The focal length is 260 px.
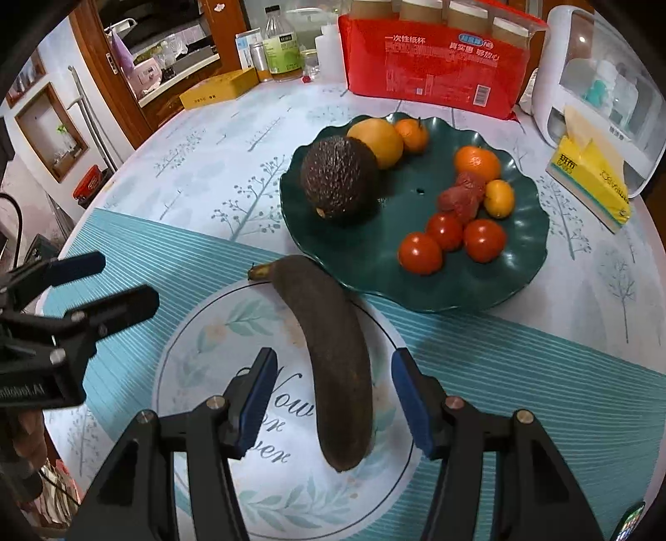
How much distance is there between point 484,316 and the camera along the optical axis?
0.16 m

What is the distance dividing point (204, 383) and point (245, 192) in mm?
188

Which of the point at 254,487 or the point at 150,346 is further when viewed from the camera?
the point at 150,346

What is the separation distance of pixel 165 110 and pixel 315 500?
5.280 ft

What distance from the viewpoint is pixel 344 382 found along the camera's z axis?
0.411ft

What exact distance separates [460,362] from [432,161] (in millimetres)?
195

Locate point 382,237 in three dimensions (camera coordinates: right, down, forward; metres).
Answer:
(0.037, -0.037, 0.190)

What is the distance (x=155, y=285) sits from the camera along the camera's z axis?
0.20 meters

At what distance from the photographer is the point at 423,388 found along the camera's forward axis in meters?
0.09

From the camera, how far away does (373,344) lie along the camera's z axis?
0.526 ft

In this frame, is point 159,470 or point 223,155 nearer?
point 159,470

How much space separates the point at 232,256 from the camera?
20.5 cm

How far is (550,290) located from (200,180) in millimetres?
392

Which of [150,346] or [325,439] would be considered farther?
[150,346]

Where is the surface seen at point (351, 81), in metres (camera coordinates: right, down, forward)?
(0.029, -0.332, 0.312)

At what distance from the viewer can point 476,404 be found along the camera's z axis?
0.437ft

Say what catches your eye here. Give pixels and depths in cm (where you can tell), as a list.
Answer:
- avocado (339,181): 16.3 cm
- round white mat (217,333): 17.5 cm
- yellow carton (221,90): 38.5 cm
- yellow tissue pack (591,179)
- white storage box (604,83)
- dark green plate (520,266): 15.0 cm

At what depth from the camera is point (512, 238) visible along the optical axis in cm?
16.8
